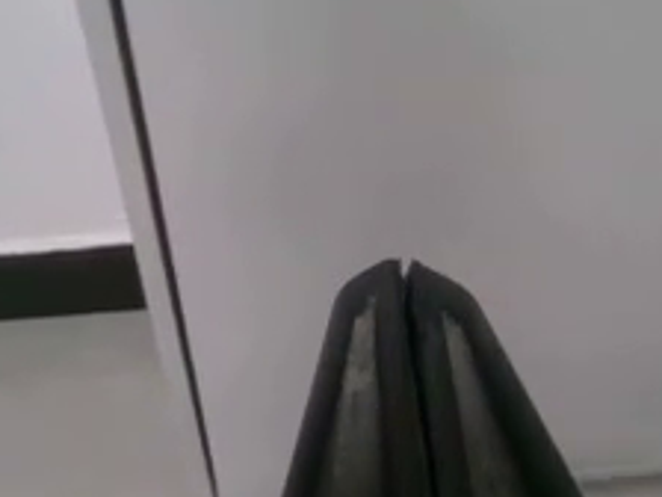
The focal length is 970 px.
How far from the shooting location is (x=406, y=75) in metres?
0.259

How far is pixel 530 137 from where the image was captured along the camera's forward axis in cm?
28.0

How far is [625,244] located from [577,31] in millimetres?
87

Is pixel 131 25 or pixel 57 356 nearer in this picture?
pixel 131 25

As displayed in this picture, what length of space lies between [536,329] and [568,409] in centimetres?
5.8

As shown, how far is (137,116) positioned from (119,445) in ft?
1.134

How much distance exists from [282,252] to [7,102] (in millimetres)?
278

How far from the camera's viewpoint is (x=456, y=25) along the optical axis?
251 mm

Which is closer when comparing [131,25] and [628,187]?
[131,25]

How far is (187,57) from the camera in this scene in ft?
0.811

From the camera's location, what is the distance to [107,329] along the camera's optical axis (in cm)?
60.8

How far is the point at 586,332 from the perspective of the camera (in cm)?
34.8

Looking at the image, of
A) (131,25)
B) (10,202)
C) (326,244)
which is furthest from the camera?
(10,202)

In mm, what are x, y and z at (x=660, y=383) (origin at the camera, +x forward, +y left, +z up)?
(378, -129, -53)

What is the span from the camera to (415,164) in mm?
281

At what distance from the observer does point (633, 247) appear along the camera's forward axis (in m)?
0.318

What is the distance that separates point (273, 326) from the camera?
0.323 metres

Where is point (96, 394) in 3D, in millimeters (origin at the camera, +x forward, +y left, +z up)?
(579, 144, -89)

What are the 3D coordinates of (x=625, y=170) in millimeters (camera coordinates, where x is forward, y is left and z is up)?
(294, -88, 23)

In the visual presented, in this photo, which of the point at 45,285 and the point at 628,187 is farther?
the point at 45,285

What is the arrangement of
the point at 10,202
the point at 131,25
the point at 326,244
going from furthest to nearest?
the point at 10,202 > the point at 326,244 > the point at 131,25

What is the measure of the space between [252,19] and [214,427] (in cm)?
17.1

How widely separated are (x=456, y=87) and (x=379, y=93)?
0.068ft
